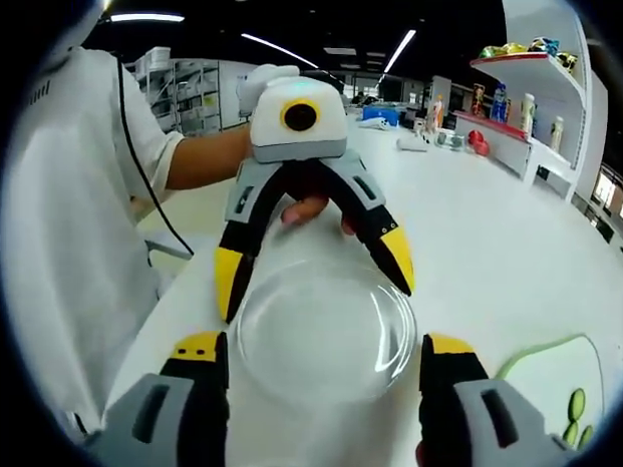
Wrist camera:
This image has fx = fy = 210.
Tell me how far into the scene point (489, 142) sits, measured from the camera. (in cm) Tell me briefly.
Estimated at 60.7cm.
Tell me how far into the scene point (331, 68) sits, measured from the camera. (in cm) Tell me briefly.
Estimated at 498.1cm.
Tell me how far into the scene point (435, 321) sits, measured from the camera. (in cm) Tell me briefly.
Estimated at 12.2cm.
